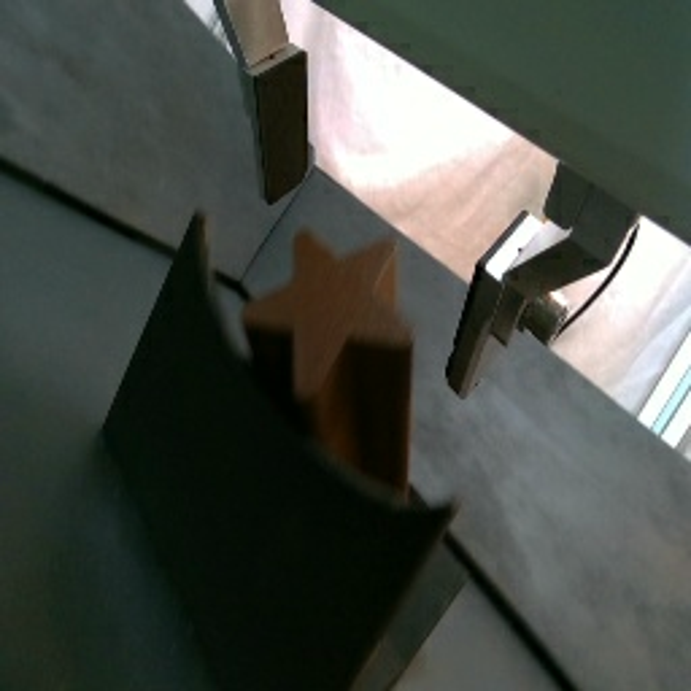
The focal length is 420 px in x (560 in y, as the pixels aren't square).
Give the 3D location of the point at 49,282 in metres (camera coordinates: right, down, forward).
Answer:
(-0.151, -0.026, 0.221)

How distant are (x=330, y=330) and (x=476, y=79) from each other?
0.065 meters

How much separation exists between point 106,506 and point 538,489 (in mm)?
306

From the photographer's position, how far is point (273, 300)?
0.137 meters

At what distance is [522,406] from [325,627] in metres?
0.317

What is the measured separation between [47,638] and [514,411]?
353mm

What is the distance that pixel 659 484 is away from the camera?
33.7cm

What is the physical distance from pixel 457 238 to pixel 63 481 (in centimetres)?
50.7

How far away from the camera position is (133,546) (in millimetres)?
136

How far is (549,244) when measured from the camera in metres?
0.098

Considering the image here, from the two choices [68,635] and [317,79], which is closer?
[68,635]

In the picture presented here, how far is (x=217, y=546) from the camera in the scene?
0.420ft

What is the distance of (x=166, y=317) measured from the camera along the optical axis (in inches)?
6.13

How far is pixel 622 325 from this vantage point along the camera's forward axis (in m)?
0.473

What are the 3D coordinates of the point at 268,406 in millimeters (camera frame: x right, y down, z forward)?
(-20, 13, 125)

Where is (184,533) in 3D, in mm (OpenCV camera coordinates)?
(-49, 45, 136)

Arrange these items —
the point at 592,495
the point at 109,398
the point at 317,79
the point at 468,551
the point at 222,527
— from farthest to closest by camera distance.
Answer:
the point at 317,79 > the point at 592,495 > the point at 468,551 > the point at 109,398 > the point at 222,527

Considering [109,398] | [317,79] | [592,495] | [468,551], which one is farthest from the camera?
[317,79]

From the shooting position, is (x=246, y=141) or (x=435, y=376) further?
(x=246, y=141)

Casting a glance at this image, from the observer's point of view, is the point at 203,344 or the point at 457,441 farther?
the point at 457,441

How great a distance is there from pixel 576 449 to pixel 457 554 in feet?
0.433

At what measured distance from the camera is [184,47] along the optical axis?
0.420 m

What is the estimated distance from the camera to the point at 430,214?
577 millimetres
